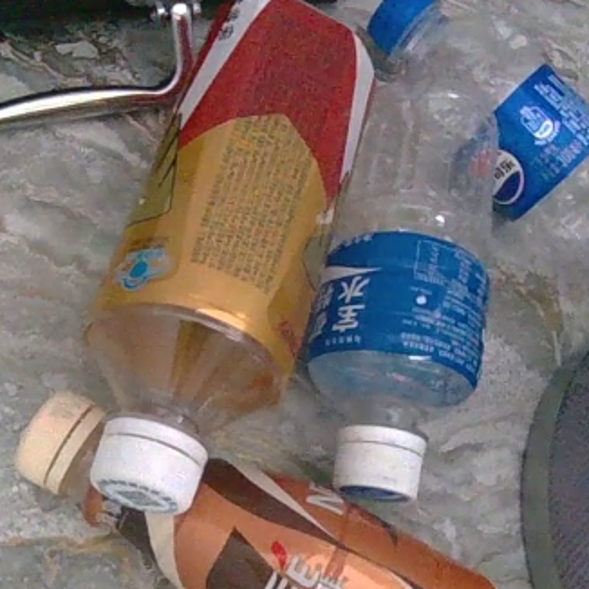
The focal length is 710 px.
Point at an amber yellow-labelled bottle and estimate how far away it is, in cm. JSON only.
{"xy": [201, 309], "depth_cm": 19.3}
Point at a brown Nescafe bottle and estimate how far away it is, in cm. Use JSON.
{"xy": [313, 584], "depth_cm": 20.8}
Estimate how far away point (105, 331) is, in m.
0.204
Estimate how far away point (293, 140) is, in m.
0.227
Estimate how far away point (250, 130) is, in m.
0.222
